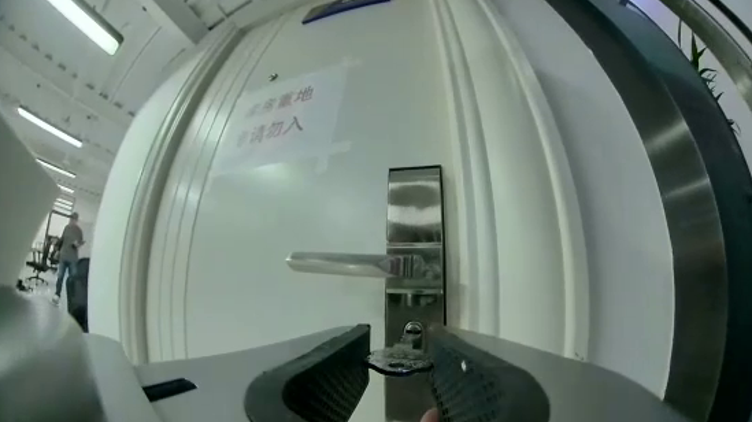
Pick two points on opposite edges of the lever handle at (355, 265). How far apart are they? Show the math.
Real span ≈ 14.2 cm
Edge pixels: (286, 263), (422, 267)
Span in pixels = √((422 - 286)² + (267 - 263)²) = 136 px
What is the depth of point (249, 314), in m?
0.263
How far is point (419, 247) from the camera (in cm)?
22.7
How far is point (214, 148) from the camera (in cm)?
38.5
